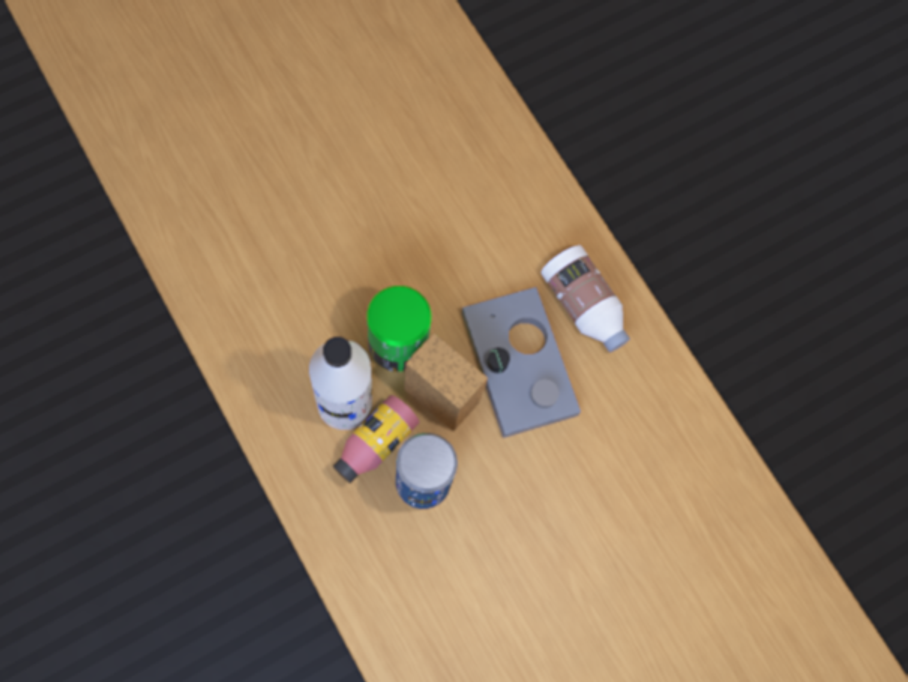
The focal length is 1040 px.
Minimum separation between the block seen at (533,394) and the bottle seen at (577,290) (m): 0.015 m
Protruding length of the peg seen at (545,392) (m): 0.013 m
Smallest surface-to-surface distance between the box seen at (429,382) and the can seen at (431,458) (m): 0.038 m
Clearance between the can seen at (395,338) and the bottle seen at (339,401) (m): 0.029 m
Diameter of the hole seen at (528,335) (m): 0.048 m
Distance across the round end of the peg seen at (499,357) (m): 0.026 m
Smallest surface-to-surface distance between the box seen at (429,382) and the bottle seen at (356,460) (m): 0.022 m
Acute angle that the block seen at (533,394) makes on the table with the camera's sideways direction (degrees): 72 degrees
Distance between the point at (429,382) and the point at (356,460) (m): 0.131 m
